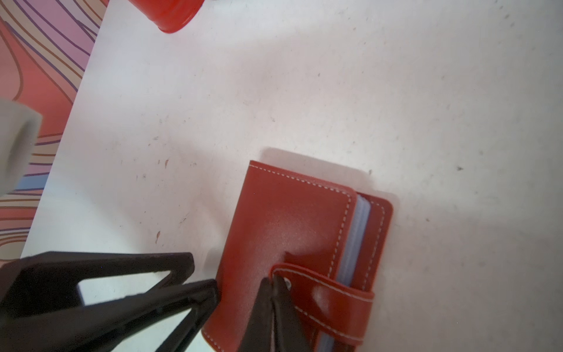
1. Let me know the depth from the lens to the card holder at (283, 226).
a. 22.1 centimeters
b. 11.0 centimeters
b
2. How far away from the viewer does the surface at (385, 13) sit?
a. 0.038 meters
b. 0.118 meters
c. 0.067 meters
b
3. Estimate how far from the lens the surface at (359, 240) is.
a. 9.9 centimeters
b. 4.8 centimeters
a
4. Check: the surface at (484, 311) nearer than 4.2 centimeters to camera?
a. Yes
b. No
b
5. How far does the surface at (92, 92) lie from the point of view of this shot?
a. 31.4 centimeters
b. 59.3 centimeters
a
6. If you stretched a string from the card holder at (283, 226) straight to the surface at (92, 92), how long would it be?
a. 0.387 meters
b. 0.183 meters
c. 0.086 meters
a
